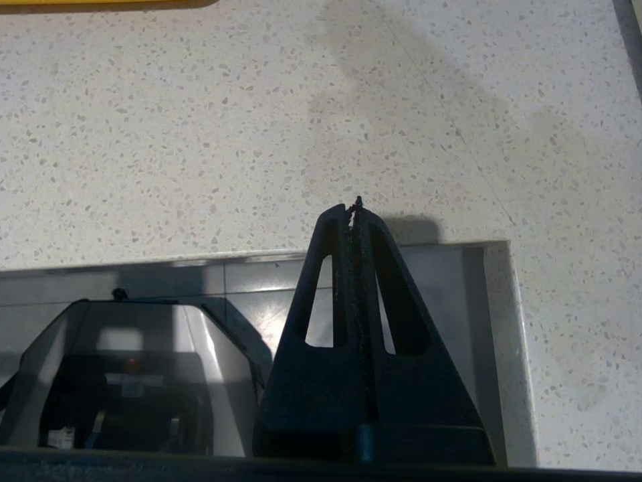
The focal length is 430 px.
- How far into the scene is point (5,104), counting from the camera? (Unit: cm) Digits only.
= 25.6
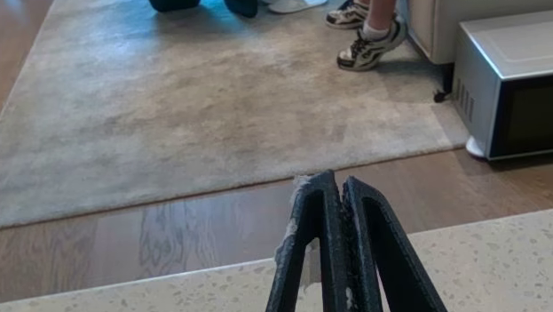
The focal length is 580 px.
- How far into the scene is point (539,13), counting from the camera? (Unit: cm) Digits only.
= 175.0
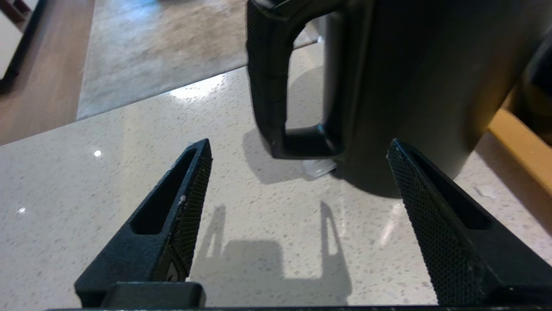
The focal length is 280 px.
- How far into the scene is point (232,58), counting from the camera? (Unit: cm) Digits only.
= 181.0
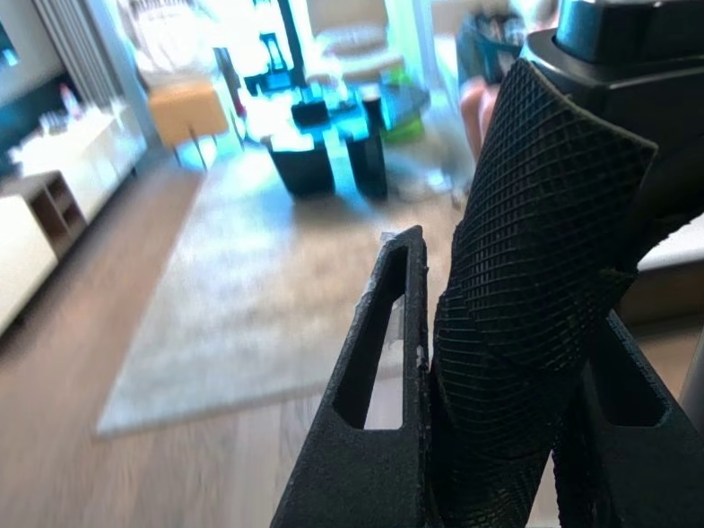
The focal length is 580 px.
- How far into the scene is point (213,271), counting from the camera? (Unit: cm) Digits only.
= 266.3
